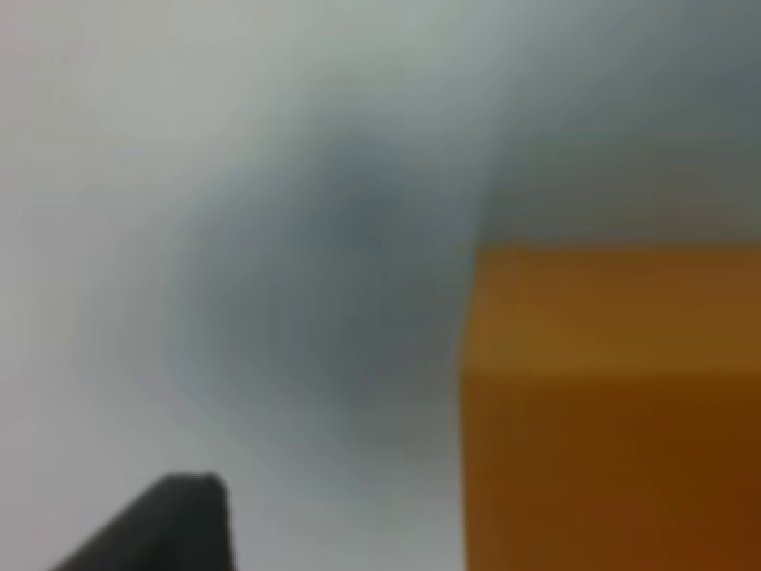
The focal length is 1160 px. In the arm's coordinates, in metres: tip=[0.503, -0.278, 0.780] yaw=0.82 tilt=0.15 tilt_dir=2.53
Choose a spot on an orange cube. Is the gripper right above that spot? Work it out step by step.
Orange cube: at (669, 399)
Spot straight below the gripper: (570, 527)
Offset right in the image ~ 0.008 m
Offset up in the image ~ 0.017 m
Image right, in the arm's axes = (cos(yaw), sin(yaw)) = (cos(0.82), sin(0.82)) = (0.682, 0.731)
Image up, in the arm's axes = (-sin(yaw), cos(yaw)) = (-0.731, 0.682)
Move = offset right * image right + offset up * image up = 0.008 * (0.682, 0.731) + 0.017 * (-0.731, 0.682) = (-0.007, 0.017) m
New position = tip + move = (0.503, -0.278) + (-0.007, 0.017) = (0.496, -0.261) m
Distance to move = sqrt((-0.007)**2 + 0.017**2) = 0.018 m
Lined up (within 0.02 m)? 0.018 < 0.02, so yes
